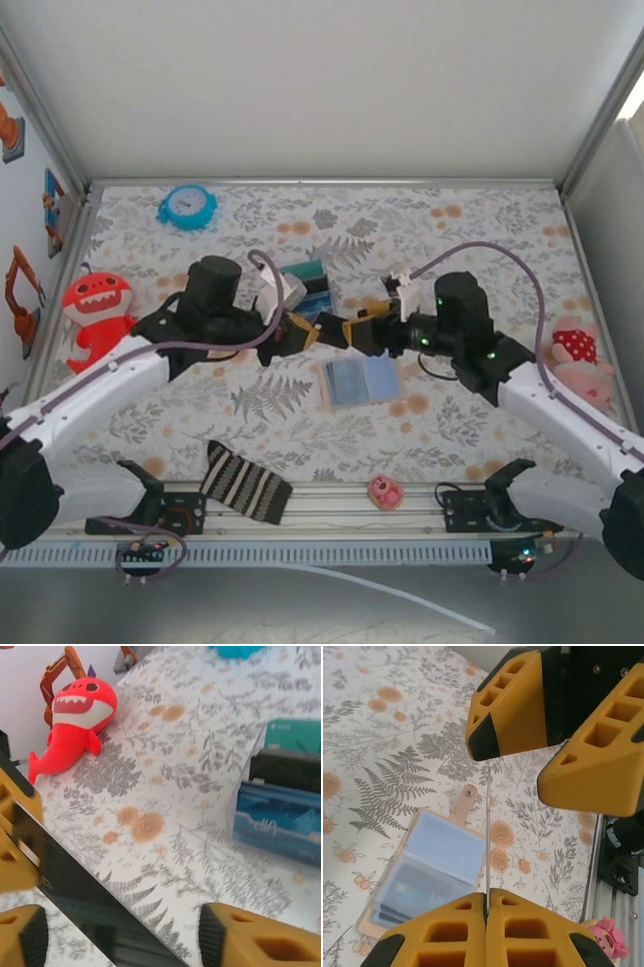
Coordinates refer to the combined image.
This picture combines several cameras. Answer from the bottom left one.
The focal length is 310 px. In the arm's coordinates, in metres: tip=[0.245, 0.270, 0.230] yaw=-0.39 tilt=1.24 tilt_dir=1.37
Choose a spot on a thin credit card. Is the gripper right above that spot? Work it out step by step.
Thin credit card: pixel (98, 909)
Spot straight below the gripper: (159, 945)
Offset right in the picture ≈ -0.021 m
Offset up in the picture ≈ 0.014 m
Picture right, in the arm's axes = (cos(yaw), sin(yaw)) = (cos(-0.39), sin(-0.39)) = (0.925, -0.380)
Picture up, in the arm's axes = (-sin(yaw), cos(yaw)) = (0.380, 0.925)
Move = offset right · picture right + offset up · picture up = -0.021 · (0.925, -0.380) + 0.014 · (0.380, 0.925) = (-0.014, 0.021) m
New position = tip + move = (0.245, 0.270) + (-0.014, 0.021) = (0.231, 0.291) m
Length of the move = √((-0.014)² + 0.021²) = 0.025 m
Lined up (within 0.02 m)? 0.025 ≥ 0.02, so no
